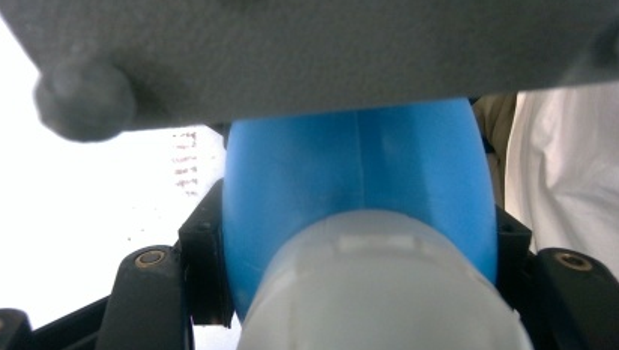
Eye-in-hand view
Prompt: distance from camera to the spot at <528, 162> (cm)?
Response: About 35.5 cm

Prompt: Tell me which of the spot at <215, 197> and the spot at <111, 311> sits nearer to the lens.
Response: The spot at <111, 311>

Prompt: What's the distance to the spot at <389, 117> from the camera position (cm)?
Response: About 7.8 cm

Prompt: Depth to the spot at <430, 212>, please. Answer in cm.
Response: About 7.5 cm

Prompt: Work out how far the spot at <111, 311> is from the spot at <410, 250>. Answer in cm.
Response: About 6.0 cm

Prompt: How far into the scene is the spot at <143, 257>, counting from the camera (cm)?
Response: About 8.1 cm

